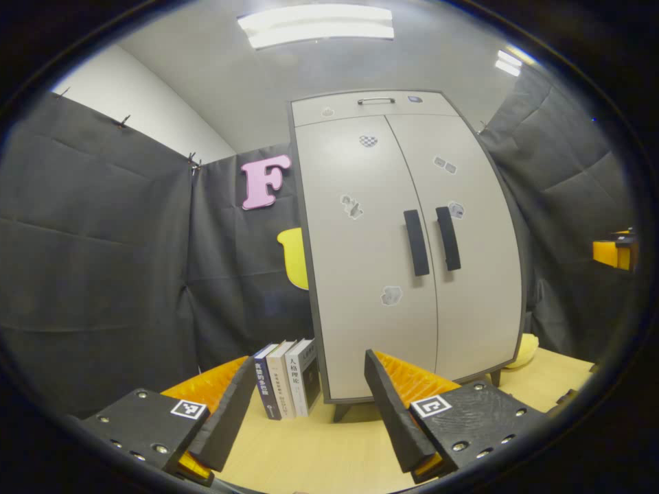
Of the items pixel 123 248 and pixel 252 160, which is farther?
pixel 252 160

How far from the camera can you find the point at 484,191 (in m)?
0.403

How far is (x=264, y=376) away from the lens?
508 mm

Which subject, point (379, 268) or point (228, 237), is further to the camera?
point (228, 237)

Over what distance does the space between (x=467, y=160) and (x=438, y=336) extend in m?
0.460

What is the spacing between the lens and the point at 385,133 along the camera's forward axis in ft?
1.584

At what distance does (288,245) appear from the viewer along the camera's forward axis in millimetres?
1060

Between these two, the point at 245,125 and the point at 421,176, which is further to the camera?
the point at 245,125

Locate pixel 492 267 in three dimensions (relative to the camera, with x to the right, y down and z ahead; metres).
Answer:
(0.361, 0.048, 0.384)

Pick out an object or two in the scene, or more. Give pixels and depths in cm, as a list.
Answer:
- shoe cabinet [406,247]: 44.2 cm

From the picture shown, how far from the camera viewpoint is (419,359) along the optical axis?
0.391 metres

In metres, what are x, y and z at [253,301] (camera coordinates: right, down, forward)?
(-0.382, 0.317, 1.036)

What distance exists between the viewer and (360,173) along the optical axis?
0.488 meters

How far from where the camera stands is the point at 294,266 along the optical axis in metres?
1.033

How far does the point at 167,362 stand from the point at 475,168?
1399 millimetres

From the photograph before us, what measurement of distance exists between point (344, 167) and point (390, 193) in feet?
0.433

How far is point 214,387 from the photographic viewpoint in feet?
0.268

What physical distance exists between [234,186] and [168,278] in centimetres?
68.3
